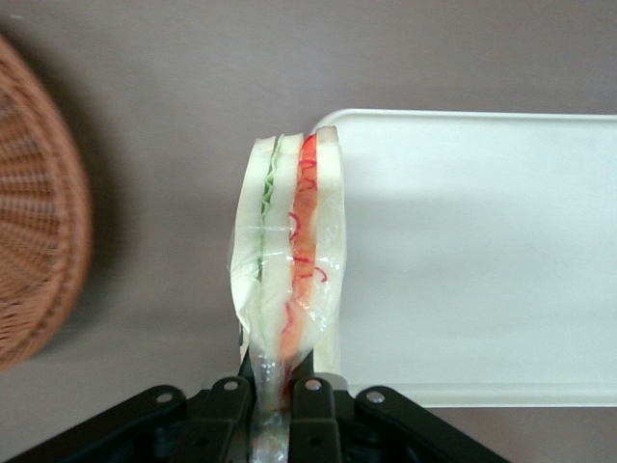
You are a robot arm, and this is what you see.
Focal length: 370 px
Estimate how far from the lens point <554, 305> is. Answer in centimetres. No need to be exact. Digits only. 34
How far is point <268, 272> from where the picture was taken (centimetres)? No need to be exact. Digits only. 16
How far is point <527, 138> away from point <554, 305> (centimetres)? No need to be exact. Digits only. 15
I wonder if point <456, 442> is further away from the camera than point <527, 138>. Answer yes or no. No
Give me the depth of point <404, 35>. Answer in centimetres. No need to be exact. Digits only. 28
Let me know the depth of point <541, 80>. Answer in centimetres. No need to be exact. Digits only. 29
